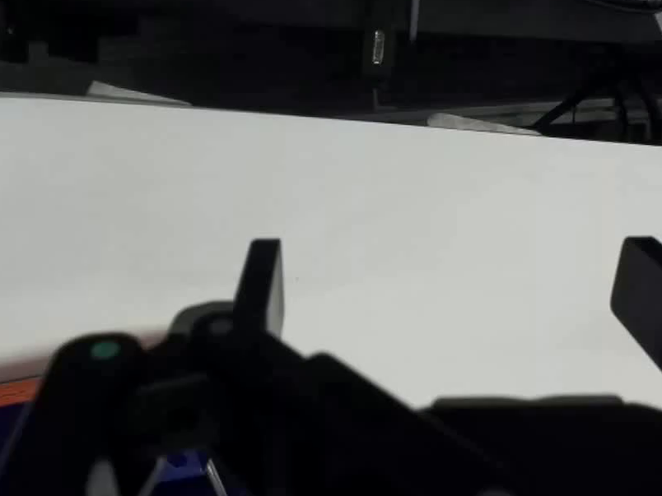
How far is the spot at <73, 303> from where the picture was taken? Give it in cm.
37.3

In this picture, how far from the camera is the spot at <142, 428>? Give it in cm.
9.8

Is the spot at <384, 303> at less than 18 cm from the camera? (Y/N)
N

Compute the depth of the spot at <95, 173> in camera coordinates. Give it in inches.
13.7

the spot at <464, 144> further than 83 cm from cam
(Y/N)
N

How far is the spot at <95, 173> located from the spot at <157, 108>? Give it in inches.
2.1

